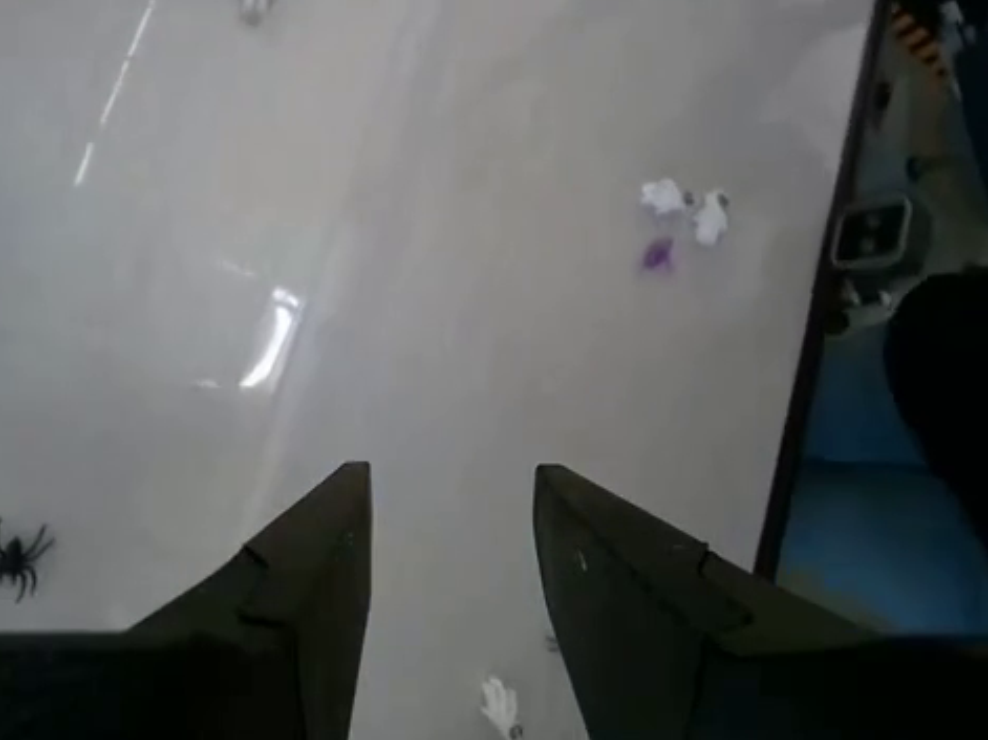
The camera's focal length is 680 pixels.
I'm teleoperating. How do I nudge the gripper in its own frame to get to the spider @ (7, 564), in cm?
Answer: Shift 17.1 centimeters to the left, 11.4 centimeters down and 13.8 centimeters forward.
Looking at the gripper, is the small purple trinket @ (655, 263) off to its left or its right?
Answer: Looks like right.
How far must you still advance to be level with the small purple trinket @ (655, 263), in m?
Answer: Around 0.309 meters to go.
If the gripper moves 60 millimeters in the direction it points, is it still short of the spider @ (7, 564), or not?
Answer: Yes
